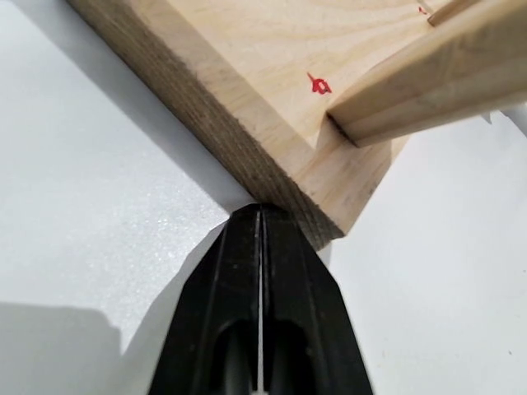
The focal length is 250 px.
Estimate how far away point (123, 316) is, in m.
0.070
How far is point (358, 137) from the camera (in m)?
0.090
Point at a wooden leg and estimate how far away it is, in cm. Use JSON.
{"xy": [465, 70], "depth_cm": 5.9}
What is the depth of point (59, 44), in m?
0.089
